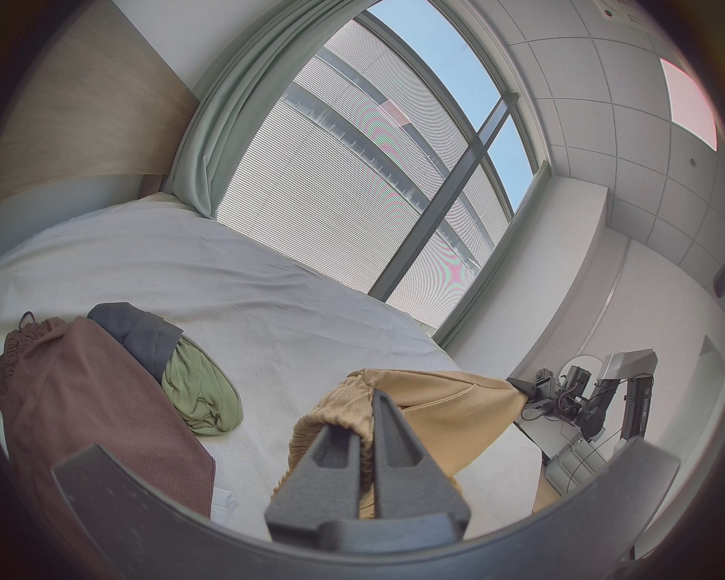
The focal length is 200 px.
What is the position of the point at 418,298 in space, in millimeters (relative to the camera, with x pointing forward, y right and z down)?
(1816, 540, 79)

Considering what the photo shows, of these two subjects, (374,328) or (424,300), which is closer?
(374,328)

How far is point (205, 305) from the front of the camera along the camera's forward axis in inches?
14.07

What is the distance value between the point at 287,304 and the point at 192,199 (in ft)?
2.373

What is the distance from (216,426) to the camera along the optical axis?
0.616 feet

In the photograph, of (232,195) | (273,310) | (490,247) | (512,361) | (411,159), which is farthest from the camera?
(490,247)

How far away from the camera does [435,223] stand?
4.780 feet

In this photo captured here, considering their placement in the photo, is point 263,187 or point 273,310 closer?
point 273,310

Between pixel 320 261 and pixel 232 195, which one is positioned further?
pixel 320 261

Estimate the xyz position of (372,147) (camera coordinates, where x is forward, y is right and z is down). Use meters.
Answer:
(1.106, 0.069, -0.936)

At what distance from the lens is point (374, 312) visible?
45.42 inches

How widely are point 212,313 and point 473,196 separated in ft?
6.768

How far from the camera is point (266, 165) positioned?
35.29 inches

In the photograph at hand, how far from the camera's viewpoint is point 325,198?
3.758 ft

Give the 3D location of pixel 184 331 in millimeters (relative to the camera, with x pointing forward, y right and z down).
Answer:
(271, -318, 74)

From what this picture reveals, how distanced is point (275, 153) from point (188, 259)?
0.804 metres

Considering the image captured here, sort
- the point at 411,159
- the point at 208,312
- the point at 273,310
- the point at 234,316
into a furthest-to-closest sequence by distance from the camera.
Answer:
the point at 411,159, the point at 273,310, the point at 234,316, the point at 208,312

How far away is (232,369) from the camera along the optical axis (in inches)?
11.43

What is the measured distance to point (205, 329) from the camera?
313 millimetres

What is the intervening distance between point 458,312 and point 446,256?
64.9cm

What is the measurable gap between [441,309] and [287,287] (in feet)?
5.790

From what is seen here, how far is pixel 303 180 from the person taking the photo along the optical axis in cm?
103.1

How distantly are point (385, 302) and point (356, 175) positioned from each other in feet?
3.272
